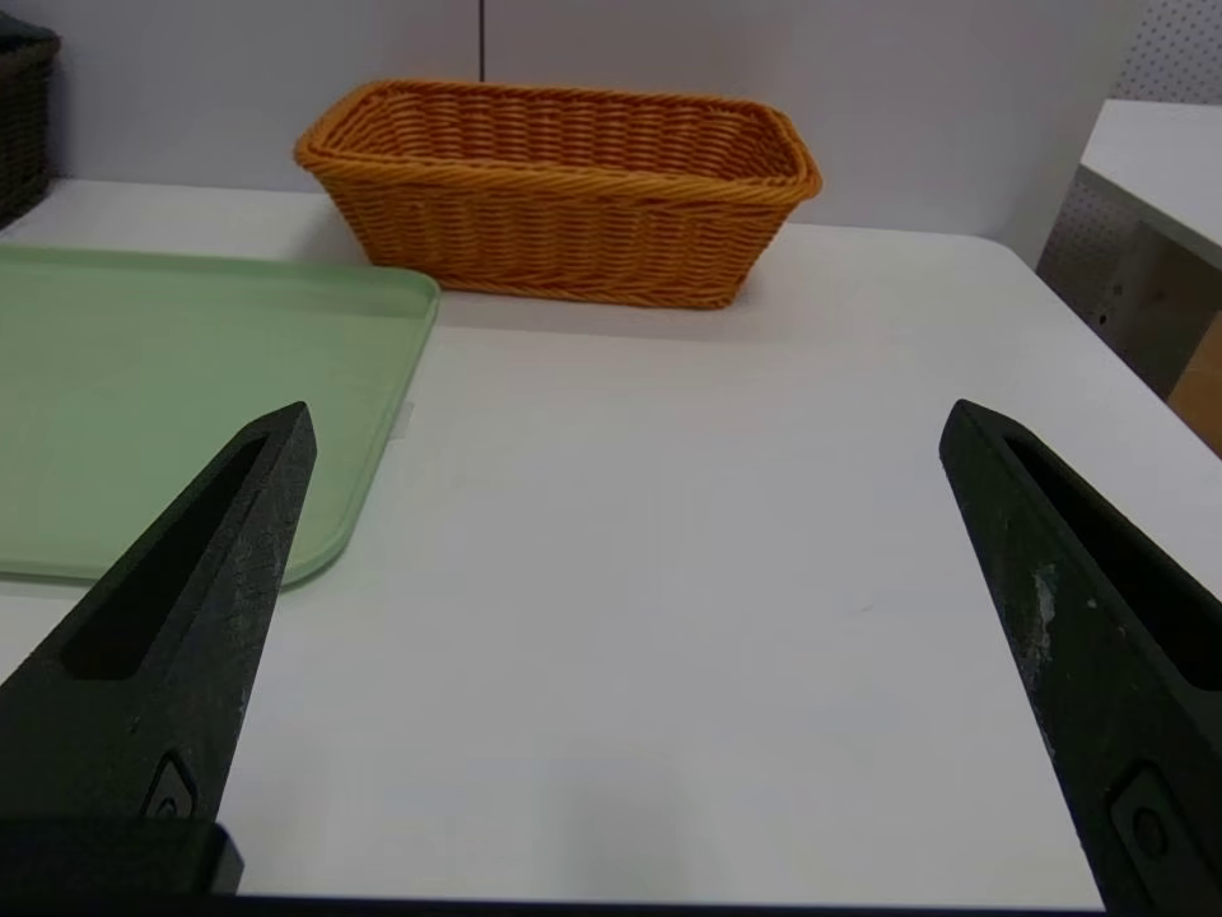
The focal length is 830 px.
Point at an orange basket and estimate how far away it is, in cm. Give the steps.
Pixel: (559, 191)
Opposite edges: (318, 179), (794, 208)
Size in pixels = √((794 - 318)² + (208 - 179)²) = 477 px
Real size ≈ 25.8 cm
Distance from the camera = focal length · real size / size in pixels = 830 · 25.8 / 477 = 44.9 cm
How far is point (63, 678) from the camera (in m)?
0.07
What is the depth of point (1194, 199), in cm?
68.5
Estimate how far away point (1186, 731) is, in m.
0.07
